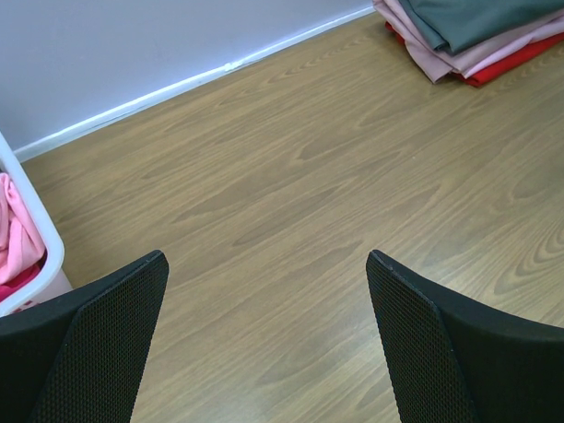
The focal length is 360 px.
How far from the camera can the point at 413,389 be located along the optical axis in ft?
0.326

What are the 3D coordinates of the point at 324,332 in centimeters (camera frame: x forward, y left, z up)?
(36.8, -4.4, -12.3)

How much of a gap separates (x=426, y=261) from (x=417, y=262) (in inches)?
0.41

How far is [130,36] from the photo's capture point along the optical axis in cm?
52.9

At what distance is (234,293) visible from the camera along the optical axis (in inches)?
15.63

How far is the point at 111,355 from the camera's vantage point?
0.333 feet

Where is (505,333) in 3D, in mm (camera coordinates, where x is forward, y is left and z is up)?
(65, -41, -22)

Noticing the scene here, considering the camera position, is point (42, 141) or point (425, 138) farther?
point (42, 141)

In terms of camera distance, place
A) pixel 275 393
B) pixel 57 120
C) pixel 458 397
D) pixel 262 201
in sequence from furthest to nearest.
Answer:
pixel 57 120, pixel 262 201, pixel 275 393, pixel 458 397

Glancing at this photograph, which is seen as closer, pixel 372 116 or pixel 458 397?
pixel 458 397

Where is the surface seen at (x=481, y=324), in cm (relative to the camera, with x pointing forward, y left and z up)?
(7.3, -4.1, -2.3)

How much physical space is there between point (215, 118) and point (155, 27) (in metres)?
0.160

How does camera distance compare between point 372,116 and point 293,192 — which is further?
point 372,116

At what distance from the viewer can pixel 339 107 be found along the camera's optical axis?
0.559 m

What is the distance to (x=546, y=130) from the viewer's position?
50.6 cm

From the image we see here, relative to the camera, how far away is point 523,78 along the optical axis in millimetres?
572

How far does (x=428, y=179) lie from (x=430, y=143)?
0.216ft

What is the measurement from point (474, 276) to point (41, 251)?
0.456 metres

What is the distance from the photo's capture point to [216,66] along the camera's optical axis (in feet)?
2.093

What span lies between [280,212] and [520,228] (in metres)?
0.285

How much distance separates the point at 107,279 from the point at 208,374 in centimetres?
27.9

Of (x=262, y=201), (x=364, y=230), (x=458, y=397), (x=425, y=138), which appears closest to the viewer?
(x=458, y=397)

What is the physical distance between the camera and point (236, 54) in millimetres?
646
